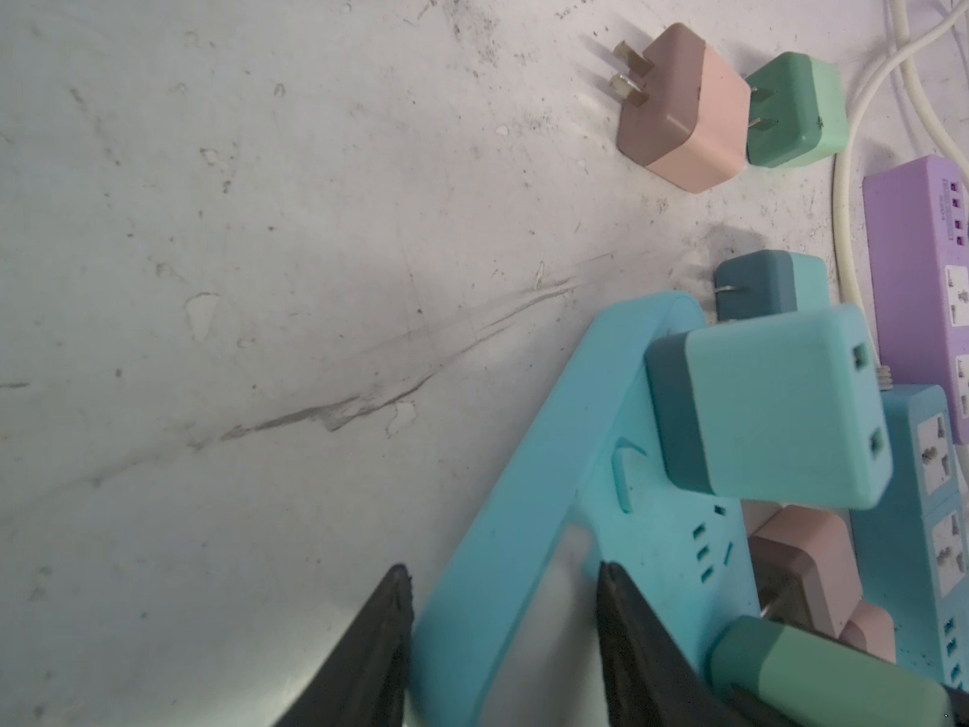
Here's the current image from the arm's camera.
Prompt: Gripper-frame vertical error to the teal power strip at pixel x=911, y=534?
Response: Down by 81 mm

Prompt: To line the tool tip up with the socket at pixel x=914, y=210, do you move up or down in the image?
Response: Up

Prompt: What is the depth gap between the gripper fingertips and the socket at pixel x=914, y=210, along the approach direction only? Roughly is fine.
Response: 187 mm

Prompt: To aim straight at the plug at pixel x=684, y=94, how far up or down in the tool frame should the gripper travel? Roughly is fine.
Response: Up by 101 mm

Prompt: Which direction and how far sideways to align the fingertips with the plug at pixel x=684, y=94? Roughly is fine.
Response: Right by 65 mm

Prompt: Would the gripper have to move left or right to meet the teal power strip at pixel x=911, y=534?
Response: Right

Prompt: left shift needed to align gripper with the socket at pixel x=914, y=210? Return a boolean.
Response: False

